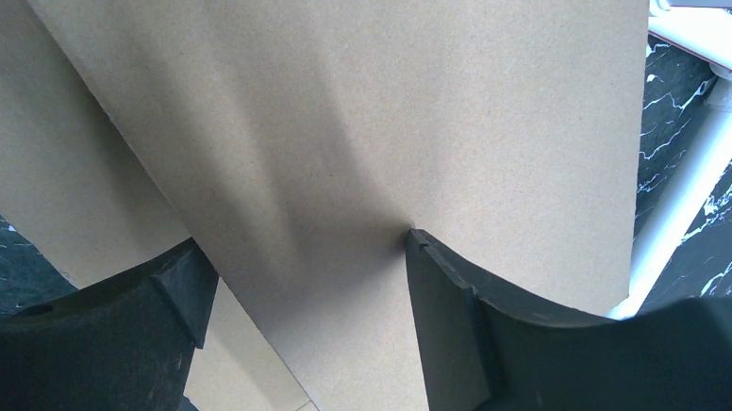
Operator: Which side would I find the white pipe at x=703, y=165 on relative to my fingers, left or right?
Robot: Right.
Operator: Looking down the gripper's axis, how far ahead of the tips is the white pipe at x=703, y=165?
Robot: Approximately 4.5 inches.
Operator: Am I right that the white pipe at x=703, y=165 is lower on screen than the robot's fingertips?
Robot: No.
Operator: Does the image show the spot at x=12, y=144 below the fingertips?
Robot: No.
